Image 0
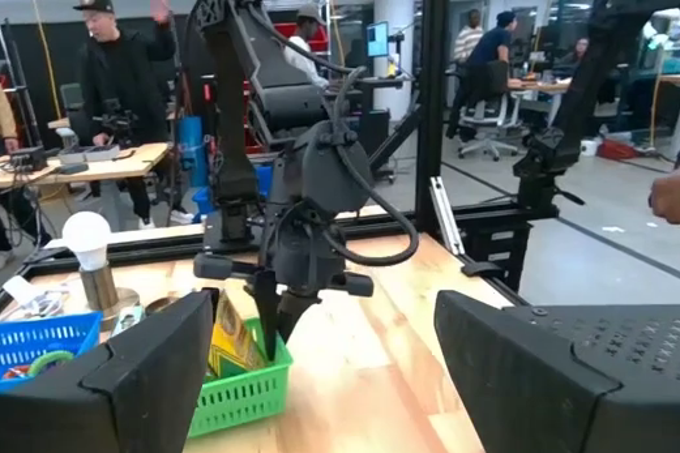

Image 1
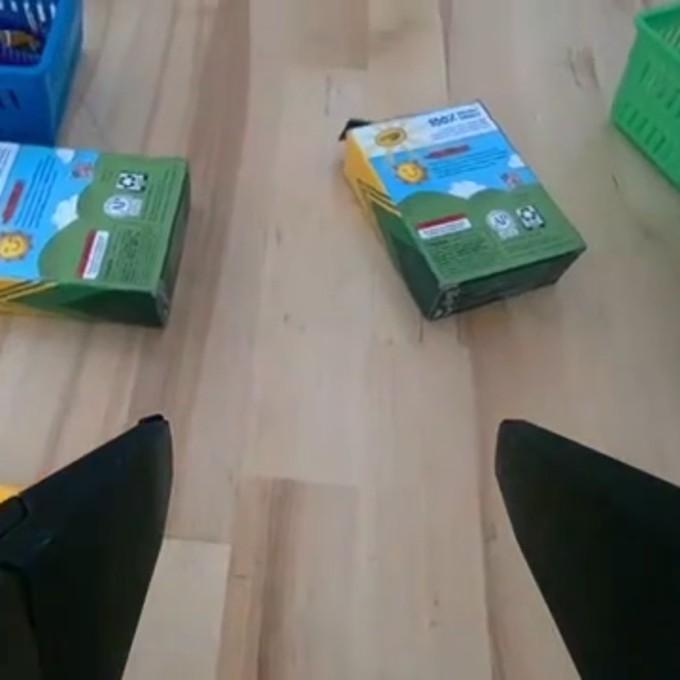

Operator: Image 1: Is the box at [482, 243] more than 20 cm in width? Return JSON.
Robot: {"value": false}
